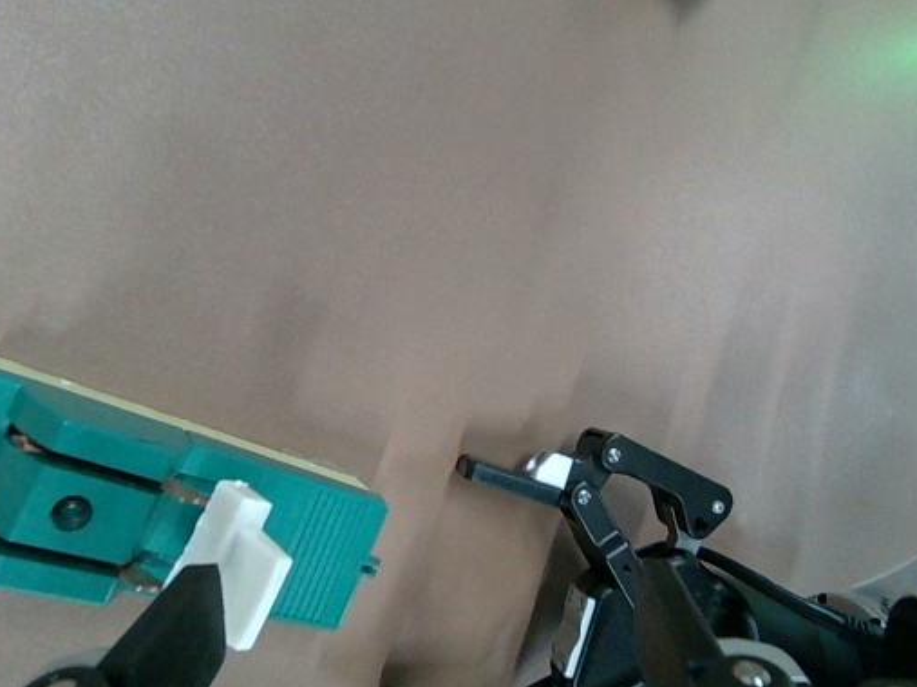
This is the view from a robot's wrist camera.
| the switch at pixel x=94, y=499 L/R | left |
